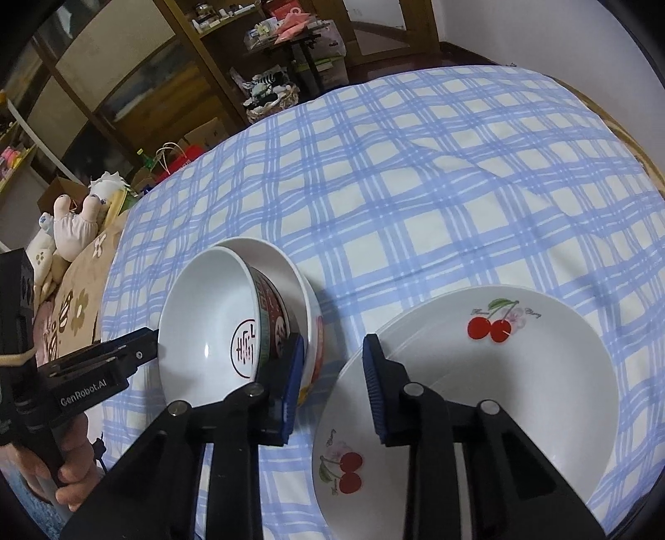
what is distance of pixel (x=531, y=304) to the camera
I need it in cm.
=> 11.2 cm
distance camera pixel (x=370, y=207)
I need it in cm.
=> 20.0 cm
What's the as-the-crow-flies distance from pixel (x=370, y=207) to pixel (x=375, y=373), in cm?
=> 14.3 cm
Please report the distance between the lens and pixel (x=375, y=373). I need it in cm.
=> 9.2 cm
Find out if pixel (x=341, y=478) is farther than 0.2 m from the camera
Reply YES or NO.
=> NO
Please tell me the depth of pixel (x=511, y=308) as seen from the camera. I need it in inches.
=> 4.7 in
